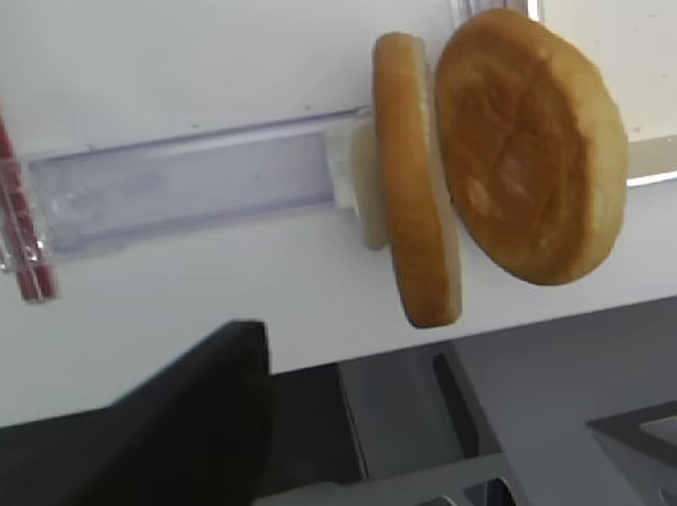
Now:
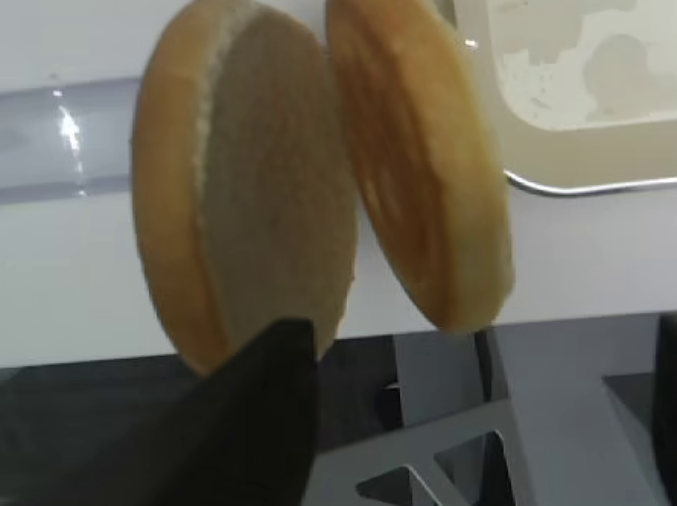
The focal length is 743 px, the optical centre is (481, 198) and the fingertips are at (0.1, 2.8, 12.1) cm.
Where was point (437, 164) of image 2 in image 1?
[583, 127]
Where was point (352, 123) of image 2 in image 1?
[463, 138]
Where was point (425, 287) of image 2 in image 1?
[546, 244]
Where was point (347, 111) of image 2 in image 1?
[454, 133]
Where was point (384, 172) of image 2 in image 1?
[507, 161]
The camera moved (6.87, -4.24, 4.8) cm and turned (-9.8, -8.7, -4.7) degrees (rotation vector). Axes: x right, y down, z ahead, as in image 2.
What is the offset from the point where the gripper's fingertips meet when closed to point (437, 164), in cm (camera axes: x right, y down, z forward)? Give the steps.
In image 1: (583, 127)
Lens distortion: small
Corrected for the turn = (583, 127) rotated by (9.8, 8.7, 4.7) degrees = (718, 5)
Shift in x = 718 - 437 = 281 px
Pixels from centre = 718 - 481 = 237 px
Depth = (focal length × move right - pixels from centre × move ahead) / shift = (743 × 6.87 - 237 × 4.8) / 281 = (5104.41 - 1137.6) / 281 = 3966.81 / 281 = 14.1 cm
Right of the camera = (x - centre x) × depth / focal length = (437 - 481) × 14.1 / 743 = -0.8 cm
Down from the camera = (y - centre y) × depth / focal length = (164 - 198) × 14.1 / 743 = -0.6 cm
Offset = (right, down, depth) - fingertips = (-0.8, -0.6, 14.1) - (0.1, 2.8, 12.1) = (-0.9, -3.4, 2.0) cm
Between the fingers? no
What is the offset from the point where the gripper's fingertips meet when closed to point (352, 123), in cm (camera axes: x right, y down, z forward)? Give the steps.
In image 1: (463, 138)
Lens distortion: small
Corrected for the turn = (463, 138) rotated by (9.8, 8.7, 4.7) degrees = (588, 9)
Shift in x = 588 - 352 = 236 px
Pixels from centre = 588 - 481 = 107 px
Depth = (focal length × move right - pixels from centre × move ahead) / shift = (743 × 6.87 - 107 × 4.8) / 236 = (5104.41 - 513.6) / 236 = 4590.81 / 236 = 19.5 cm
Right of the camera = (x - centre x) × depth / focal length = (352 - 481) × 19.5 / 743 = -3.4 cm
Down from the camera = (y - centre y) × depth / focal length = (123 - 198) × 19.5 / 743 = -2.0 cm
Offset = (right, down, depth) - fingertips = (-3.4, -2.0, 19.5) - (0.1, 2.8, 12.1) = (-3.5, -4.8, 7.4) cm
Between the fingers? no
